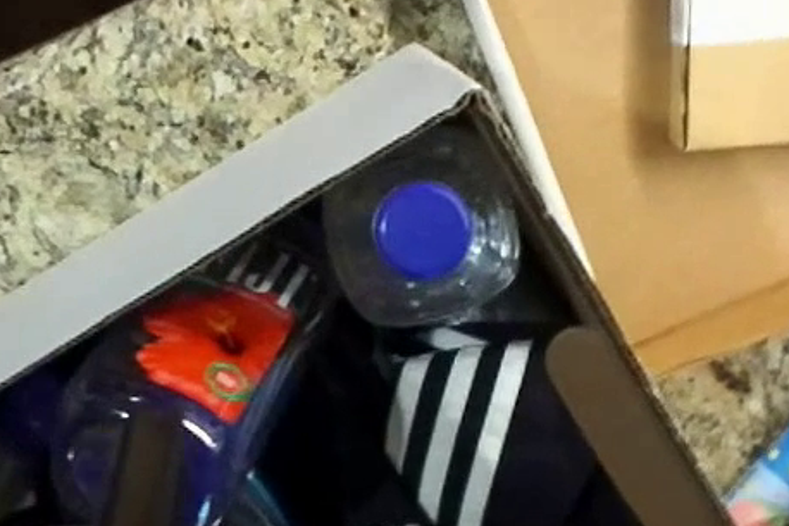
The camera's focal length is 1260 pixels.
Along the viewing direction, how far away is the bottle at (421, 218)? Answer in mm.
around 378 millimetres
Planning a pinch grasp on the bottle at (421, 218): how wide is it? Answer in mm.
around 63 millimetres
